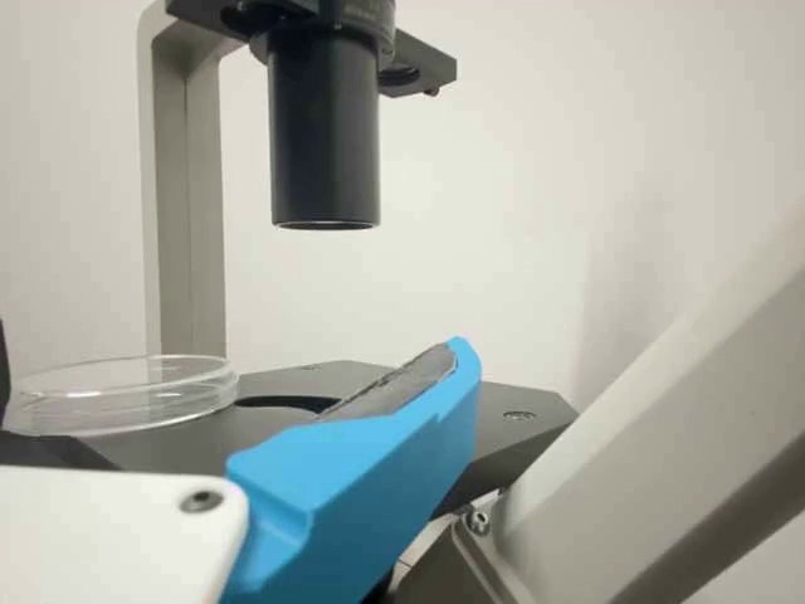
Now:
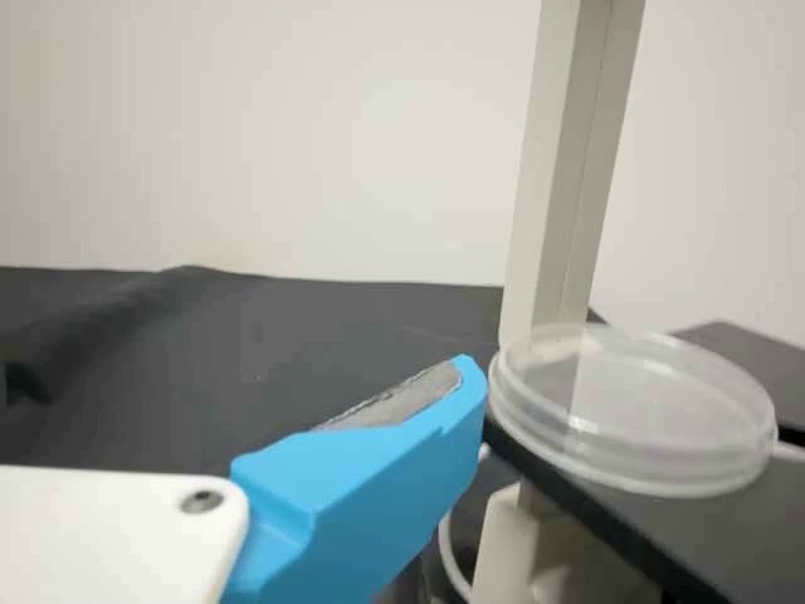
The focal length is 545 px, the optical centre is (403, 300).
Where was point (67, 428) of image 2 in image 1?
out of view
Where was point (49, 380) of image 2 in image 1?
out of view
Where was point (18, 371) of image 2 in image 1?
out of view
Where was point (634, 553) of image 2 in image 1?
moved
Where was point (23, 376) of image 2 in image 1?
out of view
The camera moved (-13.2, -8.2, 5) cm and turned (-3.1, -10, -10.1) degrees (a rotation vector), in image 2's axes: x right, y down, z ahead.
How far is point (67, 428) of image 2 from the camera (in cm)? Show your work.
Same point in image 1: out of view, so can't triangulate
Depth ≈ 50.4 cm
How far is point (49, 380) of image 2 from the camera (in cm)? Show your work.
Same point in image 1: out of view, so can't triangulate
Depth ≈ 54.4 cm
